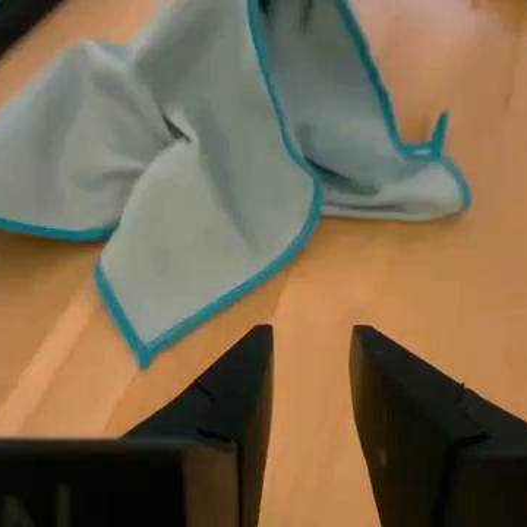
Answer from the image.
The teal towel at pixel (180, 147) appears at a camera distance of 246 millimetres.
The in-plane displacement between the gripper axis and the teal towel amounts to 57 millimetres left and 31 millimetres up.
